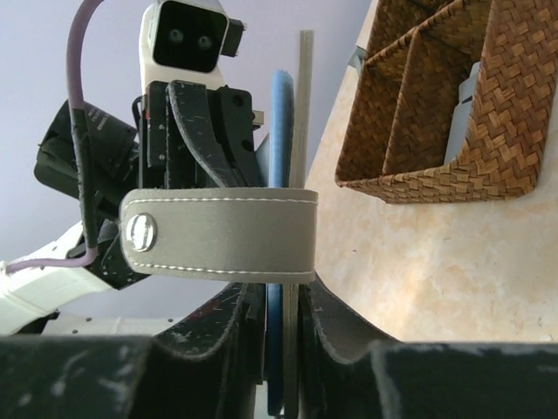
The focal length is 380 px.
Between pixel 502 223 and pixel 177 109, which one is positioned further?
pixel 502 223

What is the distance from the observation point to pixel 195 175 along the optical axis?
22.0cm

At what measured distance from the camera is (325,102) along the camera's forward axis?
0.760m

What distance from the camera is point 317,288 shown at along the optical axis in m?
0.106

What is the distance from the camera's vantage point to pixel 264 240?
0.272ft

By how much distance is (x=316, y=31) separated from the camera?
72.5 cm

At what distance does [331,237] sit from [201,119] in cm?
39.2

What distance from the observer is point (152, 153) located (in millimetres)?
219

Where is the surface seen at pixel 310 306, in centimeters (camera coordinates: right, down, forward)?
(0.8, 2.4, 9.3)

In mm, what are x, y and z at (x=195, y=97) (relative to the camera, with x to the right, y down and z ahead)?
(-48, -64, 218)

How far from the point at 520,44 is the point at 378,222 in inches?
9.55

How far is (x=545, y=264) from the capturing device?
0.259 metres

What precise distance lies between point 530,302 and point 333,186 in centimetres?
37.8

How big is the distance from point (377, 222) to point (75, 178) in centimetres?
33.4

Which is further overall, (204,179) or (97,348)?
(204,179)

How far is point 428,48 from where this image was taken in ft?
1.183

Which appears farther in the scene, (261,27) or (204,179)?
(261,27)

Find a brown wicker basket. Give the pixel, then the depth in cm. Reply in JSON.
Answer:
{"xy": [459, 97], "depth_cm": 37.3}
